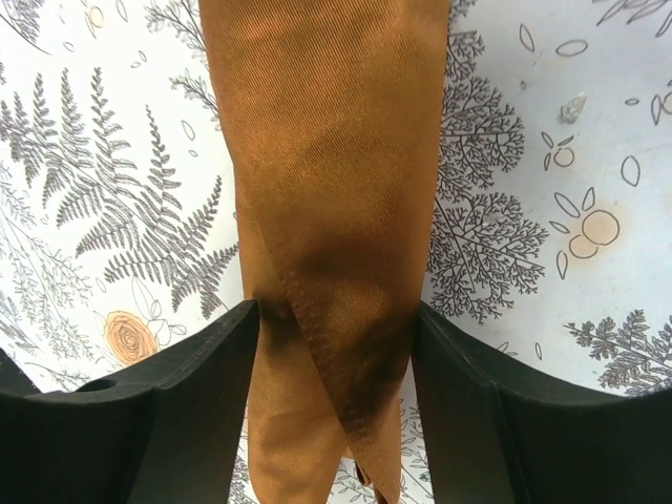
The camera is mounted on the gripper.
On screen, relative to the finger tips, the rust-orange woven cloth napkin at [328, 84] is higher.
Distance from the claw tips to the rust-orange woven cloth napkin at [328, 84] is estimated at 7.6 centimeters.
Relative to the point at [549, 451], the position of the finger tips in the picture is higher.
